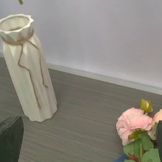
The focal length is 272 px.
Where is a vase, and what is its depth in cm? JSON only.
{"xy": [26, 71], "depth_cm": 53.1}
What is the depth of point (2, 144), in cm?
11.9
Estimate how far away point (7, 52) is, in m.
0.511
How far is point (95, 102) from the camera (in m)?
0.670
